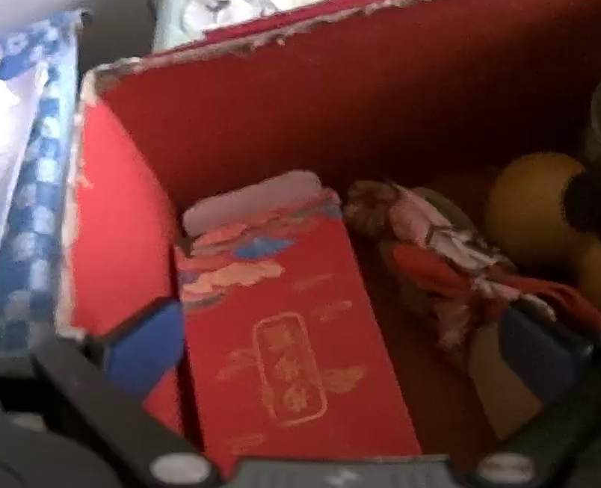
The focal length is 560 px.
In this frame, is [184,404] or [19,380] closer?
[19,380]

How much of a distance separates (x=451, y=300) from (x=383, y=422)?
0.060 m

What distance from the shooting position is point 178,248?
0.258 m

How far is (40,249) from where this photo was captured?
0.359 meters

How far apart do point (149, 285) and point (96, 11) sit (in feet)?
1.623

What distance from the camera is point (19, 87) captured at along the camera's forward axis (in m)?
0.434

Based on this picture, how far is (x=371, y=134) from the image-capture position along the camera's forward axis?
0.257 meters

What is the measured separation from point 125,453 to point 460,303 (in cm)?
17.9

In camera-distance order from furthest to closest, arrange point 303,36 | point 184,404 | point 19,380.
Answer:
point 184,404 → point 303,36 → point 19,380

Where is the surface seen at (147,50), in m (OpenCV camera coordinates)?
(-0.193, -0.234, 0.644)

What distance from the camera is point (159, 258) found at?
0.243 meters

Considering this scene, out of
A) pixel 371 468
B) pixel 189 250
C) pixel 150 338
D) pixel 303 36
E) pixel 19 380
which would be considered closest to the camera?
pixel 371 468

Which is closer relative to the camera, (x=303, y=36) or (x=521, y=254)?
(x=303, y=36)

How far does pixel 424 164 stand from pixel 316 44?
102 millimetres

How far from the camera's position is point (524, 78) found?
23.8cm

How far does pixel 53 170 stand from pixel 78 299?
276mm

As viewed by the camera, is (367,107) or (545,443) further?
(367,107)

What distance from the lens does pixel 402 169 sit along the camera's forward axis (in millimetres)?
282

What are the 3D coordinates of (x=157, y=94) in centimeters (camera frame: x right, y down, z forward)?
(-5.9, -5.9, 21.5)

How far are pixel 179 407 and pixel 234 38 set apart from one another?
5.83 inches

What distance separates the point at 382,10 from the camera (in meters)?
0.195

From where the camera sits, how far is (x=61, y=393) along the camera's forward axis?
8.2cm

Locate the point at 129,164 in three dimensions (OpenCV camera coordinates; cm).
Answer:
(-7.4, -3.3, 23.0)
